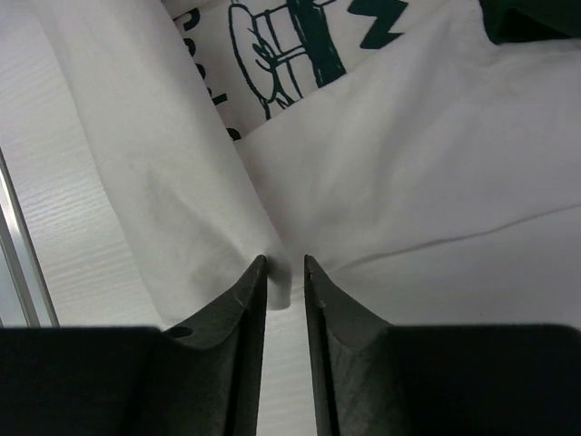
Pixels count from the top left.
Question: Could you estimate how far the white cloth at pixel (408, 182) is from the camera in mm? No need to be exact. Digits only.
Answer: 173

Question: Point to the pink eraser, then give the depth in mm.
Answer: Not in frame

